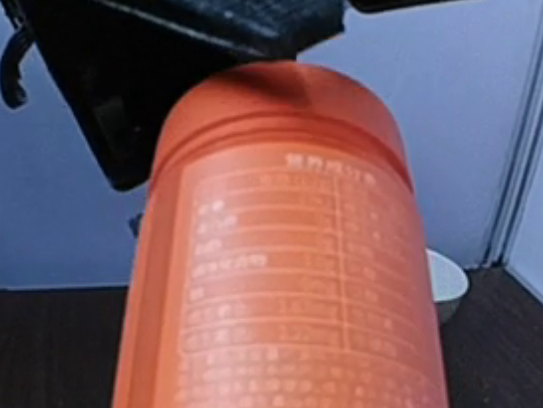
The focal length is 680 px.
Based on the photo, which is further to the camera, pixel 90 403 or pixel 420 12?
pixel 420 12

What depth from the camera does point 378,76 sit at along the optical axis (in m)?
0.753

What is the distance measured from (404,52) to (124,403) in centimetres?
71.6

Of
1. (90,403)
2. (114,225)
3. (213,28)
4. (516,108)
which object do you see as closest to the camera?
(213,28)

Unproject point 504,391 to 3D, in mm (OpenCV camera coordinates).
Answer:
(226, 178, 609)

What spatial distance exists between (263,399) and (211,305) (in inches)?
0.60

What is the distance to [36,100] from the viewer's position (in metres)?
0.646

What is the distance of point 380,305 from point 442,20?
0.722 m

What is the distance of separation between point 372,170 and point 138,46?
8.5cm

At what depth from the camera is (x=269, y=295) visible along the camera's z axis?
0.281 feet

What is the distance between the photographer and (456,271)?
0.686 m

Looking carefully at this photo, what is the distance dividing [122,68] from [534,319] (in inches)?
27.13

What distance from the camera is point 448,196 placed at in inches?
33.72

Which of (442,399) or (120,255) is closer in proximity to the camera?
(442,399)

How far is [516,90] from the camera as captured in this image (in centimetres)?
82.2

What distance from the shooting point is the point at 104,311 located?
0.643 metres

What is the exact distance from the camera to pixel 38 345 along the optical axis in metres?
0.576

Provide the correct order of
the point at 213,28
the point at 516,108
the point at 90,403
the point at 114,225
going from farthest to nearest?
1. the point at 516,108
2. the point at 114,225
3. the point at 90,403
4. the point at 213,28

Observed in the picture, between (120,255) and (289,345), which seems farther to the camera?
(120,255)

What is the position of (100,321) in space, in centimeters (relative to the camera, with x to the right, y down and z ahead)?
(-16.4, 11.1, 62.5)

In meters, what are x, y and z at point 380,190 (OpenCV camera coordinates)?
(0.017, -0.002, 0.105)

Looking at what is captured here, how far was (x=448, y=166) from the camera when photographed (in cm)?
83.8

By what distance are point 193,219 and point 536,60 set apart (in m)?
0.810
